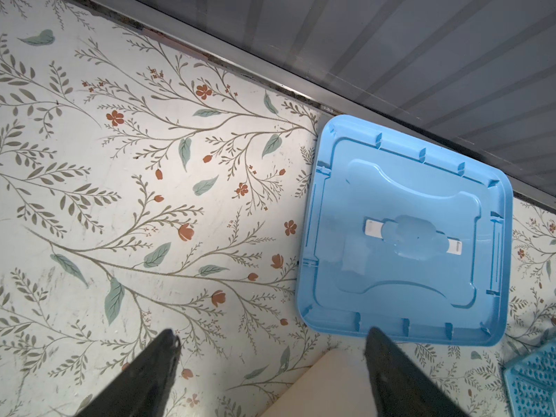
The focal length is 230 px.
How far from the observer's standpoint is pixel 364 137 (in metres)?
0.309

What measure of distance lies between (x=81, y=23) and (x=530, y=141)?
1.862 ft

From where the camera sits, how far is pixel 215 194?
0.255 meters

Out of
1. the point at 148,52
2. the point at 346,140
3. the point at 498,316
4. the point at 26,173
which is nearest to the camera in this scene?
the point at 26,173

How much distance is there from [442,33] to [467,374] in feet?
1.363

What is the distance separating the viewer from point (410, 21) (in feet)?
0.729

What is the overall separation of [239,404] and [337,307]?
14.6 centimetres

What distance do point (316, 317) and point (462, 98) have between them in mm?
307

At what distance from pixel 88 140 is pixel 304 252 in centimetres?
24.9

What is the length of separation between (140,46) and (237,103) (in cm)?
11.1

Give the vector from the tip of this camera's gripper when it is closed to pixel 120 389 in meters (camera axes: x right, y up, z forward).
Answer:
(-0.040, 0.004, -0.030)

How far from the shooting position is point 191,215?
0.247 meters

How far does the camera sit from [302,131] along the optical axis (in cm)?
29.3

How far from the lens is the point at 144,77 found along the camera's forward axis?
0.240 m

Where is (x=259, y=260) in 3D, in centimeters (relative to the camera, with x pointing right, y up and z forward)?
(-2.1, -5.5, 26.6)

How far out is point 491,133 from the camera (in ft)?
1.133

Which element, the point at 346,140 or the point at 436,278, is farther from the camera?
the point at 436,278

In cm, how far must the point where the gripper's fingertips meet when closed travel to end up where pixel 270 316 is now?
18.3

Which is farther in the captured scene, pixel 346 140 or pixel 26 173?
pixel 346 140

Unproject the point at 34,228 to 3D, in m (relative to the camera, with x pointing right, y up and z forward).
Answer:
(-0.221, -0.017, 0.205)

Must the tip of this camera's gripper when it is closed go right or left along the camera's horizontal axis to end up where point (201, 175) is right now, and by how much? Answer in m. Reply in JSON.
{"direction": "left", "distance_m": 0.080}

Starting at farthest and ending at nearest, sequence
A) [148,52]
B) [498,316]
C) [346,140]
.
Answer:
[498,316] → [346,140] → [148,52]

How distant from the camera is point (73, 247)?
0.212 m

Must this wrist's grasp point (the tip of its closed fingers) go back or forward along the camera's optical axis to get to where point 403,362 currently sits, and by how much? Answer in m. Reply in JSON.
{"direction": "back", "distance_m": 0.019}

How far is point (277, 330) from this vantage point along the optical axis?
26.7 centimetres

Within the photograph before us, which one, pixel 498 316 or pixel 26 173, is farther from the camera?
pixel 498 316

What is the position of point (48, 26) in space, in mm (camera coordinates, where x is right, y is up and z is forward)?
(-221, 163, 217)
